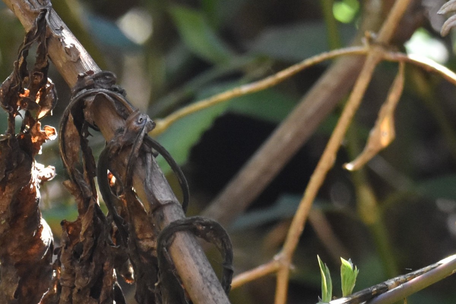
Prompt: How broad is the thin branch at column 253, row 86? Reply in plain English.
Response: The physical width of the thin branch at column 253, row 86 comes out to 0.4 centimetres.

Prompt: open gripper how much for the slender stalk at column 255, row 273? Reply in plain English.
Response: To grasp the slender stalk at column 255, row 273, the gripper must open about 0.5 centimetres.

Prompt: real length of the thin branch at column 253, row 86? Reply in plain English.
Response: The longest visible dimension of the thin branch at column 253, row 86 is 11.0 centimetres.

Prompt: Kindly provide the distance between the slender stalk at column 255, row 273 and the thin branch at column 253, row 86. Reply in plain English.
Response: As the crow flies, the slender stalk at column 255, row 273 to the thin branch at column 253, row 86 is 9.0 centimetres.

